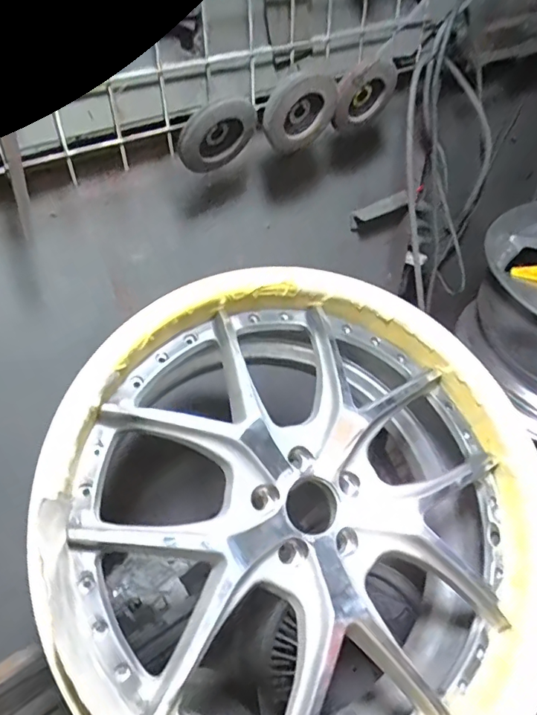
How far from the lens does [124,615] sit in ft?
1.954

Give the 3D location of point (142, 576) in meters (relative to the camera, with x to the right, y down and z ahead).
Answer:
(-0.152, 0.264, 0.613)

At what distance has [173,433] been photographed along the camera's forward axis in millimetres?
498

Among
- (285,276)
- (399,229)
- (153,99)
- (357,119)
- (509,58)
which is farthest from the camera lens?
(509,58)

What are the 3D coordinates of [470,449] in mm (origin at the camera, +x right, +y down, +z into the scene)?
(237, 108, 597)

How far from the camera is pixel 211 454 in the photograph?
19.91 inches

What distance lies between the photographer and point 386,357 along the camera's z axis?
62.8 cm

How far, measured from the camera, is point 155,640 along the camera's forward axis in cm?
59.1

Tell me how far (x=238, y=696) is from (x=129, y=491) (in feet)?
1.338

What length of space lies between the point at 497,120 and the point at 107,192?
2.928ft

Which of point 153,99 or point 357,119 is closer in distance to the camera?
point 153,99

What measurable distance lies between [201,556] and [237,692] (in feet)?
1.968

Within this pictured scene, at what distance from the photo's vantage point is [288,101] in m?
0.571

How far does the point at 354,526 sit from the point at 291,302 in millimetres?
258

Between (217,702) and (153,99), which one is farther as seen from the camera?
(217,702)

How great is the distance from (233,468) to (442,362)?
28.1 cm

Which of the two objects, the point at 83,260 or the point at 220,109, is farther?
the point at 83,260

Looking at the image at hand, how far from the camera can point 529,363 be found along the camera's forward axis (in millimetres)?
827

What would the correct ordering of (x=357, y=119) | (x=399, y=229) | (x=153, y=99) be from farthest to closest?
(x=399, y=229)
(x=357, y=119)
(x=153, y=99)

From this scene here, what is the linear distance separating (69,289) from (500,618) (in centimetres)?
59.5

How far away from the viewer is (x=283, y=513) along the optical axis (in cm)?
50.5

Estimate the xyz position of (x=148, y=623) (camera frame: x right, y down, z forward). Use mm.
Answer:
(-141, 312, 596)

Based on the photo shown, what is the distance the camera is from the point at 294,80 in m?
0.556
